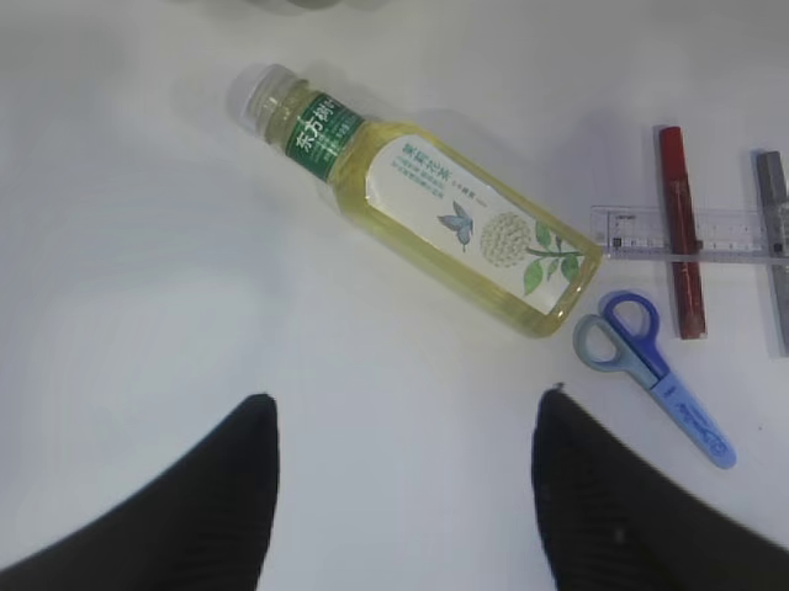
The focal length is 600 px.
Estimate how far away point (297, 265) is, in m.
0.364
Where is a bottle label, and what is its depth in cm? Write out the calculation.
Position in the image: (417, 185)
Endpoints: (376, 158), (570, 287)
Size in pixels = sqrt((570 - 376)^2 + (287 - 158)^2) = 233 px
True size ≈ 11.9 cm
Depth = focal length * true size / size in pixels = 600 * 11.9 / 233 = 30.6 cm
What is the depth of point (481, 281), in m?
0.314
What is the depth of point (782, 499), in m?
0.375
